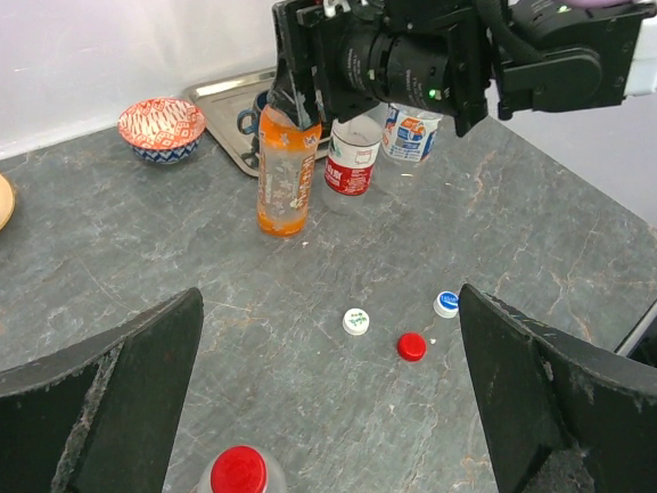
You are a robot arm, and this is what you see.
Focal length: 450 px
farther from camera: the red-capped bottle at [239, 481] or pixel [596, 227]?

Pixel [596, 227].

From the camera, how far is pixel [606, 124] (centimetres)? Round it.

About 74 cm.

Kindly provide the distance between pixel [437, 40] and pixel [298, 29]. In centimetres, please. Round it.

About 11 cm.

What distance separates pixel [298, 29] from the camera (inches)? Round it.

About 13 in.

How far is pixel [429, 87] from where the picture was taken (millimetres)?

About 285 mm.

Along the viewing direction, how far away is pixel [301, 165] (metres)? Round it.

About 0.50 m.

